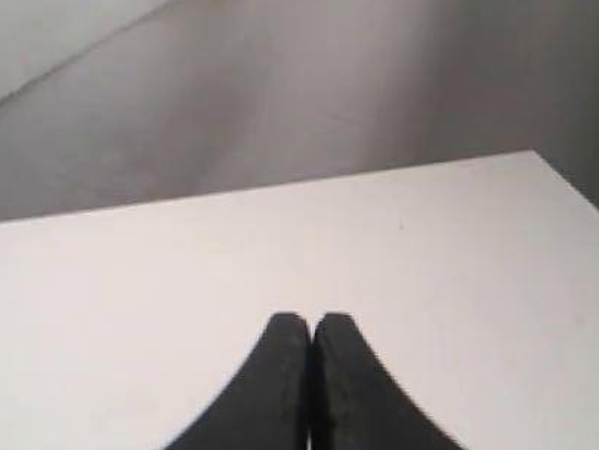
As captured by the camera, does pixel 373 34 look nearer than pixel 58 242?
No

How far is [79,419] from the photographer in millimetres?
446

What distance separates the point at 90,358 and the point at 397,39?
22.36 inches

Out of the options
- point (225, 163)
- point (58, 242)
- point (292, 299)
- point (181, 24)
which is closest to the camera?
point (292, 299)

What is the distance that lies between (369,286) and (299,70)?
1.401 feet

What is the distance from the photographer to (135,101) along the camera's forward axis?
0.891 meters

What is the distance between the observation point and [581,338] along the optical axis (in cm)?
47.0

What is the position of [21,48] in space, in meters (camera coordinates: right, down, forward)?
(-0.319, -0.203, 0.837)

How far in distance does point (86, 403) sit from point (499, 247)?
326 mm

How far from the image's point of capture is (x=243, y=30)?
86.6cm

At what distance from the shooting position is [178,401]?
0.452 meters

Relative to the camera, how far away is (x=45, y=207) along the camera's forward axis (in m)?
0.933

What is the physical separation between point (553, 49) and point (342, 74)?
269mm

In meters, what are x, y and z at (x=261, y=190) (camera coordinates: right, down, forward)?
(-0.038, -0.034, 0.714)

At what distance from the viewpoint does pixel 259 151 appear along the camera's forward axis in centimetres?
94.0

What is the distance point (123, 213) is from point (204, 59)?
0.270 meters

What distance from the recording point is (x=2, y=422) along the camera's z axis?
0.450m

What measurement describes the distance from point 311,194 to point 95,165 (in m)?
0.352

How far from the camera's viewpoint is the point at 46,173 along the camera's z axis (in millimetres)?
914

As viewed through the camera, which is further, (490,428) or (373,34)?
(373,34)

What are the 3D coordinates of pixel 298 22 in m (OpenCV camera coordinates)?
(-0.002, -0.243, 0.869)

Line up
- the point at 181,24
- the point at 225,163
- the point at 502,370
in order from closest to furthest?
1. the point at 502,370
2. the point at 181,24
3. the point at 225,163

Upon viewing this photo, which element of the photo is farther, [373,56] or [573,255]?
[373,56]
